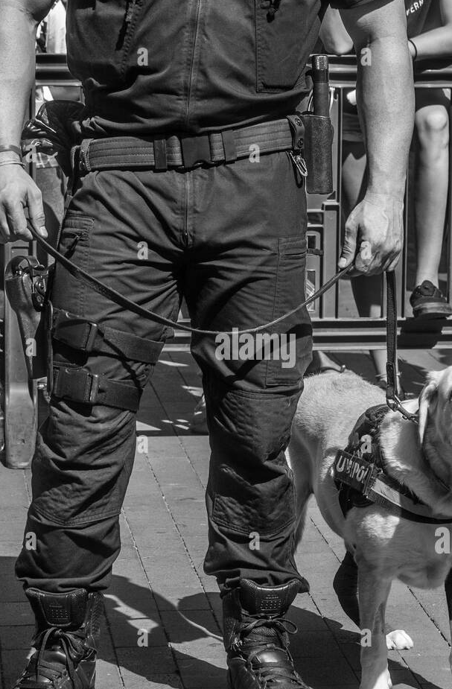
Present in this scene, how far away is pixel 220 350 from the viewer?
3.77 m

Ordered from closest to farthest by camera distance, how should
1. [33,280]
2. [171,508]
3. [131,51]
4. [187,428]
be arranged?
[131,51], [33,280], [171,508], [187,428]

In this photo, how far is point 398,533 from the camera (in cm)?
392

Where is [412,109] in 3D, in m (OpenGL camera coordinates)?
(0.50, 0.63, -3.88)

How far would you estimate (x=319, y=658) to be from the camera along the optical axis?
14.2 ft

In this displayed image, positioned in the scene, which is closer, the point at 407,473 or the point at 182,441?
the point at 407,473

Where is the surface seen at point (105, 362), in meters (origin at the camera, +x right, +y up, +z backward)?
(-0.31, -0.05, -3.69)

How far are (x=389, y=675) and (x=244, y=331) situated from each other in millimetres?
1076

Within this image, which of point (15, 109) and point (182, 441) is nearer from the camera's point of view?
point (15, 109)

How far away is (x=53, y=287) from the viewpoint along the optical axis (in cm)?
377

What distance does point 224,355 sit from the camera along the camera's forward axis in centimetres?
377

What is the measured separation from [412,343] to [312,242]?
2.13 feet

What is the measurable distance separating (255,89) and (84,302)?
692mm

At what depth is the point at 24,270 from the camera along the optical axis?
4655 millimetres

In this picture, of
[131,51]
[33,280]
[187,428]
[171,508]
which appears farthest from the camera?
[187,428]

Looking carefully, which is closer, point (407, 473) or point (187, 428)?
point (407, 473)

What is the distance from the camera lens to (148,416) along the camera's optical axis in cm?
693

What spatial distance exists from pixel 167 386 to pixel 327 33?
201cm

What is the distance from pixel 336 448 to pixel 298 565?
868 millimetres

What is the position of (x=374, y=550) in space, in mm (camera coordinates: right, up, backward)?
(409, -565, -3942)

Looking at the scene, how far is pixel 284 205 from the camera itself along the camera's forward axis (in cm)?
376

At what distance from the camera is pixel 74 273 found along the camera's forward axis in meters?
3.70

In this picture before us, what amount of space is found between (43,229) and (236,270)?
0.51 meters
